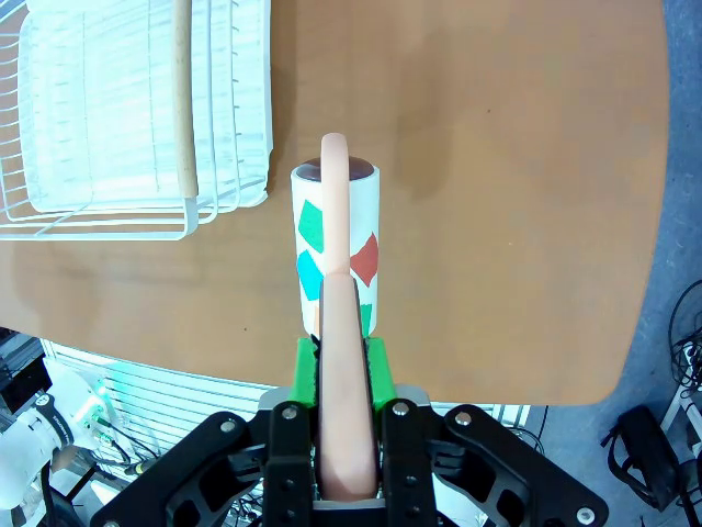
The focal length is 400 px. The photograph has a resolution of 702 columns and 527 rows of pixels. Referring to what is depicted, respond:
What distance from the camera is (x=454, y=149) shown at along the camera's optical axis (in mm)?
349

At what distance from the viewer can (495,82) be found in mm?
316

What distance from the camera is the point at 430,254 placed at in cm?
39.4

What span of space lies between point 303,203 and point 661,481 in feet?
6.158

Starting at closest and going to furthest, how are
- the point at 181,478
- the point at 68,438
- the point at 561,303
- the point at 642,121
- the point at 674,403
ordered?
the point at 181,478
the point at 642,121
the point at 561,303
the point at 68,438
the point at 674,403

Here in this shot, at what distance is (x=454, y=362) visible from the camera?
44.0cm

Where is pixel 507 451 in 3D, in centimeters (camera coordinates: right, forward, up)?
(4.2, 9.4, -4.9)

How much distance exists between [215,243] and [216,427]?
1.174 ft

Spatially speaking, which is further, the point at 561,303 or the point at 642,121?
the point at 561,303

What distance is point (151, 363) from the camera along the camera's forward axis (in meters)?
0.540

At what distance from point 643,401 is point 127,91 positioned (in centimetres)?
218.9

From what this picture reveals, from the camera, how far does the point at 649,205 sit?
12.82 inches

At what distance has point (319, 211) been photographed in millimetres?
173

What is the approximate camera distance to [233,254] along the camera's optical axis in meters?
0.437

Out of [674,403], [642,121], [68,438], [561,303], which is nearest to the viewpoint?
[642,121]

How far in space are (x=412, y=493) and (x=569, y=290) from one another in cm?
36.9

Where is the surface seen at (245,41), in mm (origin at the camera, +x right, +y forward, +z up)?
(-106, 340, 228)

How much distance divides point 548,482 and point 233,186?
0.391 m

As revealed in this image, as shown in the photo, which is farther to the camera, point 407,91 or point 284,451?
point 407,91

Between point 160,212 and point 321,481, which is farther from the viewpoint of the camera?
point 160,212

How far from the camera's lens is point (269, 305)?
17.92 inches

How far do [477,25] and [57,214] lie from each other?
0.594 metres

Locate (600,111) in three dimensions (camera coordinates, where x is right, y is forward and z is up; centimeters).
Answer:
(23.6, 30.3, 15.1)
